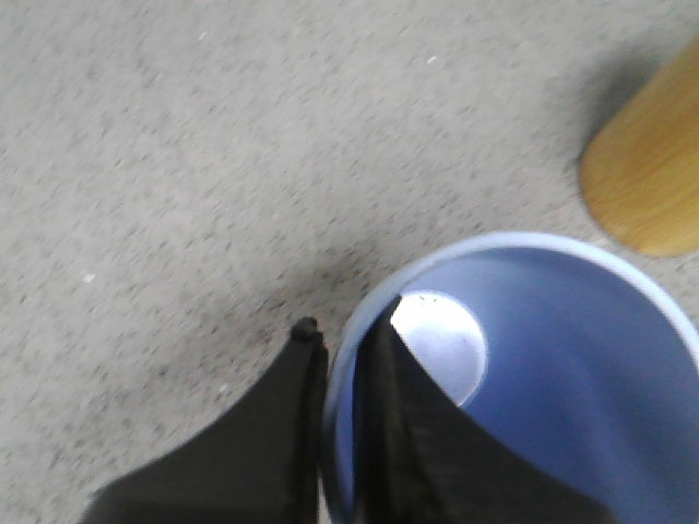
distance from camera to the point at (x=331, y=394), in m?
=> 0.11
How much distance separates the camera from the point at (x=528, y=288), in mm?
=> 152
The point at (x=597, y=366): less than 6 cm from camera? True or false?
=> False
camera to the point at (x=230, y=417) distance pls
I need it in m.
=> 0.08
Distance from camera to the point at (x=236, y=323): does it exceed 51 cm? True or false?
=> False
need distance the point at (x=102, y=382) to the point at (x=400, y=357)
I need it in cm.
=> 21
